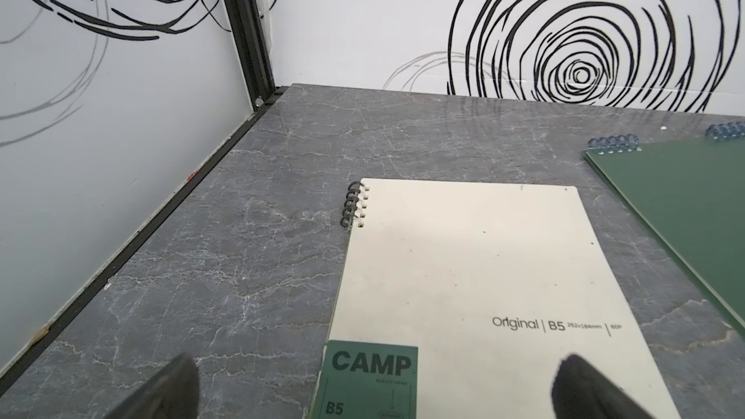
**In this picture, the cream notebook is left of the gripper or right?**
right

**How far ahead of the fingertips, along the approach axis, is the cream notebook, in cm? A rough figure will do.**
12

